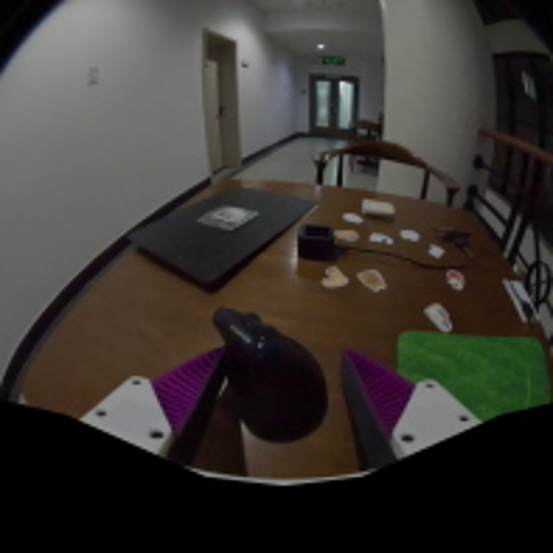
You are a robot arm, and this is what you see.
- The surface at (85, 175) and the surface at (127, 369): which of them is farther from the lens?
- the surface at (85, 175)
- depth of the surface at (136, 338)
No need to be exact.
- 24 centimeters
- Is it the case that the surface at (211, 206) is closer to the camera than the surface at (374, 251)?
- no
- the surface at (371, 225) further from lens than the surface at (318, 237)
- yes
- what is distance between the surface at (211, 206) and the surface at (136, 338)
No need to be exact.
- 32 centimeters
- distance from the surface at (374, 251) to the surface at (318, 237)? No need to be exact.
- 10 centimeters
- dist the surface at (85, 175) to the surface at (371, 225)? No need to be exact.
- 179 centimeters
